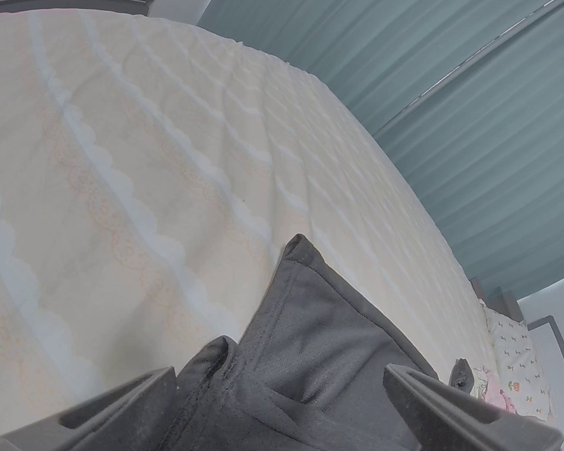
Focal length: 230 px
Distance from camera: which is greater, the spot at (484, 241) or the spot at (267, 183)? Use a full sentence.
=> Out of the spot at (484, 241) and the spot at (267, 183), the one further from the camera is the spot at (484, 241).
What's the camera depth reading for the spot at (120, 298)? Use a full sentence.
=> From the lens, the spot at (120, 298) is about 9.6 cm away.
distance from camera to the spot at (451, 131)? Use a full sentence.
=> From the viewpoint of this photo, the spot at (451, 131) is 113.8 cm away.
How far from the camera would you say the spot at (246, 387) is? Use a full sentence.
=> Looking through the camera, the spot at (246, 387) is about 10.4 cm away.
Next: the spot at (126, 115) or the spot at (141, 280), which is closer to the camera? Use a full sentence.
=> Of the spot at (126, 115) and the spot at (141, 280), the one in front from the camera's view is the spot at (141, 280).
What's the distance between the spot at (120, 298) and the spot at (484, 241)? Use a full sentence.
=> A straight line from the spot at (120, 298) to the spot at (484, 241) would be 188.0 cm long.
